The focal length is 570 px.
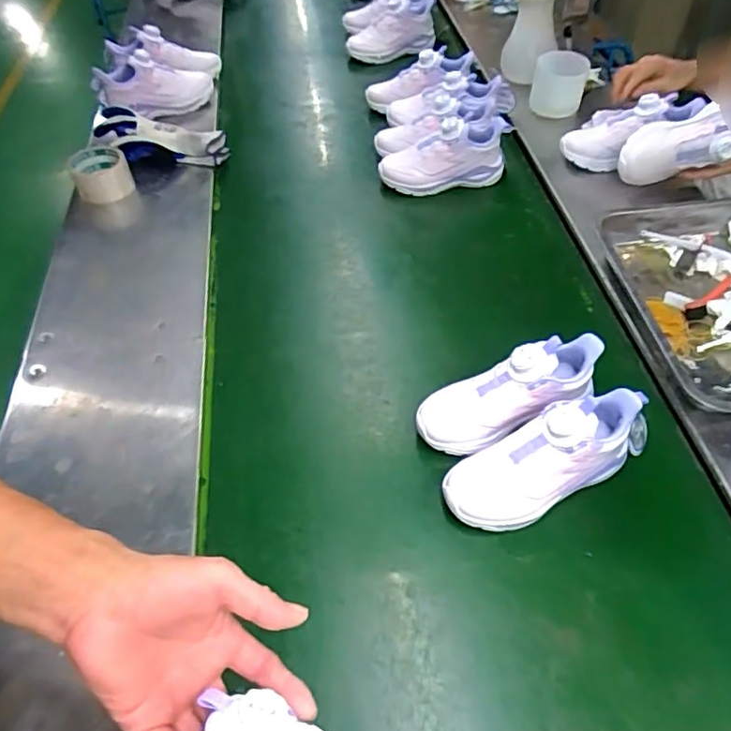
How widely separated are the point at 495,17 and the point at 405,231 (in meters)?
0.81

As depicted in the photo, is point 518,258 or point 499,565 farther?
point 518,258

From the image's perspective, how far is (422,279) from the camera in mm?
894

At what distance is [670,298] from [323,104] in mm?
964

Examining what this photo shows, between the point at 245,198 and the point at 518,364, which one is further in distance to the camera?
the point at 245,198

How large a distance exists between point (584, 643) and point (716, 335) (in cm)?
42.6

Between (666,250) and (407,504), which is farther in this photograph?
(666,250)

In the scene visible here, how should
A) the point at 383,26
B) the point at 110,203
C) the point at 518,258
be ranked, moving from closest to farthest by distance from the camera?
1. the point at 518,258
2. the point at 110,203
3. the point at 383,26

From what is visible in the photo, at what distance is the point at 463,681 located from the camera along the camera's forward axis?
52.7cm

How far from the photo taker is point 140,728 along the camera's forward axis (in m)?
0.33

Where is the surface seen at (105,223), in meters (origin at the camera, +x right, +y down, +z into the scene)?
(-0.459, -0.251, 0.998)

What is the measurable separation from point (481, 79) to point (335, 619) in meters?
0.99

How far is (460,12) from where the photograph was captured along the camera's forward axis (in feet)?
4.84

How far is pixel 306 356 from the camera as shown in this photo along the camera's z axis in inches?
31.12

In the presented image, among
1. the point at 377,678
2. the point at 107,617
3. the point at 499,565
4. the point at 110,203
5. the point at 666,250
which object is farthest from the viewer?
the point at 110,203

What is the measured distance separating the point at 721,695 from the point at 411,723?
0.929 ft

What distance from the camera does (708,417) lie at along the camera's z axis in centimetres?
67.5

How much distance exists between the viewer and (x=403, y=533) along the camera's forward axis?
620 mm

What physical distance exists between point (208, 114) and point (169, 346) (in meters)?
0.69

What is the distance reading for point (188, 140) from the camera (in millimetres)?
1059

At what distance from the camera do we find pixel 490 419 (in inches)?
25.63

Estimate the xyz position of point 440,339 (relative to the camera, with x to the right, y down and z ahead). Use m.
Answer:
(0.105, -0.036, 0.796)

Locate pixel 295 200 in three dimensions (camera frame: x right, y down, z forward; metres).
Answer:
(-0.132, -0.312, 1.066)
